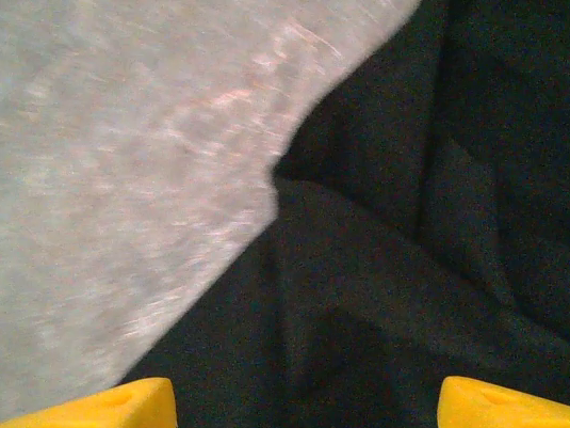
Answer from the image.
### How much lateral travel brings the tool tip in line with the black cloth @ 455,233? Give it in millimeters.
right by 57 mm

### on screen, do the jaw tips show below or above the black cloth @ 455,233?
below

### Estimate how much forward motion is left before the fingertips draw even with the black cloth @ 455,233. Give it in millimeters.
74 mm

